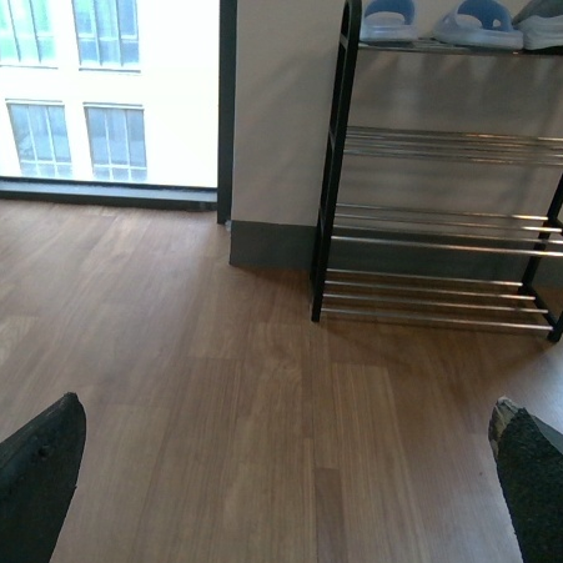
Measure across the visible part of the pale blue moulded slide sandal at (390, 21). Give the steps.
Real size ≈ 8.7 cm
Edges: (362, 21), (413, 21)
Size in the image = 413 - 362 = 51 px
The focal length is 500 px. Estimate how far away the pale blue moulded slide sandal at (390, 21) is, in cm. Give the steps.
Distance from the camera = focal length * real size / size in the image = 500 * 8.7 / 51 = 85.3 cm
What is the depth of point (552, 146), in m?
1.059
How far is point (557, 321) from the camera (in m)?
1.060
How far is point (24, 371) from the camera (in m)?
0.955
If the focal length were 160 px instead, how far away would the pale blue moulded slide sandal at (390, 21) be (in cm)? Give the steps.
Distance from the camera = focal length * real size / size in the image = 160 * 8.7 / 51 = 27.3 cm
